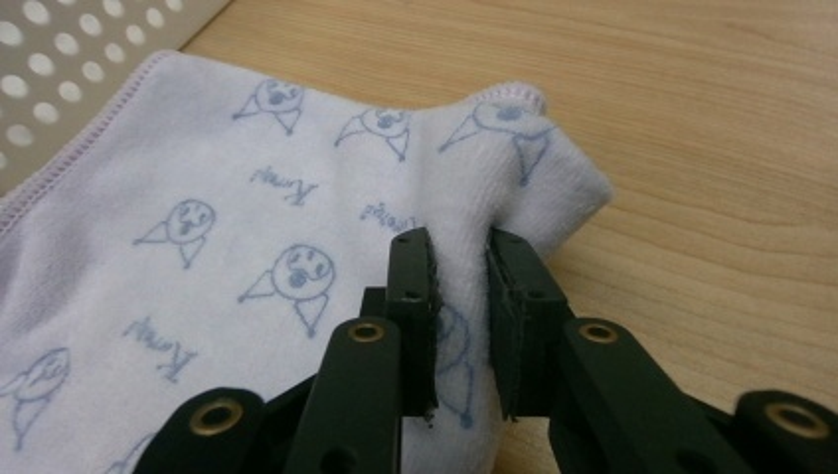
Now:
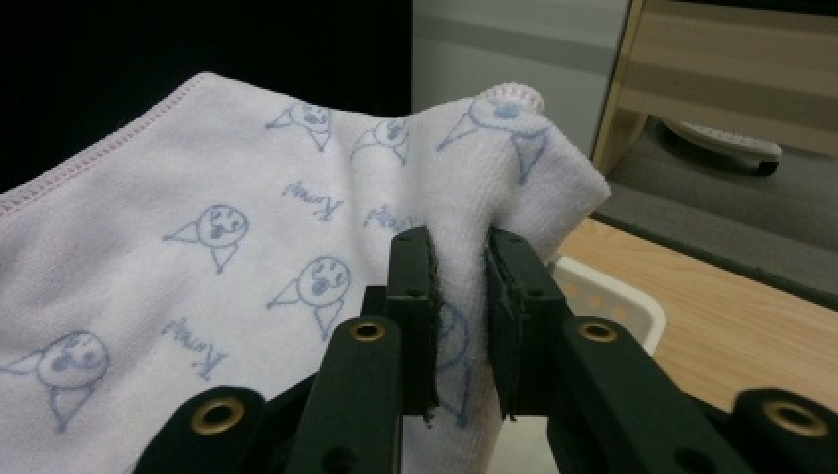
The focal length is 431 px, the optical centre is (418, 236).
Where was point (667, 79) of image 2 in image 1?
out of view
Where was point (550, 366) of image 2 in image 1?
on the gripper
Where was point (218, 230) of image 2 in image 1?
moved
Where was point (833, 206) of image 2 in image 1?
out of view
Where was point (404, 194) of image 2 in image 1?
moved
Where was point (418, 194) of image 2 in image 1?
moved
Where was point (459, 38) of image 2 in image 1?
out of view
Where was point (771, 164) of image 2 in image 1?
out of view
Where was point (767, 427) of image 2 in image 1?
on the gripper
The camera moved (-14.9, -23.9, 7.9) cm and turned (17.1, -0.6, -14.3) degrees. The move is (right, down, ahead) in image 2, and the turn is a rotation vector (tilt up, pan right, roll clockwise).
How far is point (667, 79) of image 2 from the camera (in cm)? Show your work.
Same point in image 1: out of view, so can't triangulate
Depth by eye ~ 112.2 cm
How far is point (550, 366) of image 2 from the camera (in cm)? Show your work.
Same point in image 1: it moves with the camera, so can't triangulate
Depth by eye ~ 7.6 cm
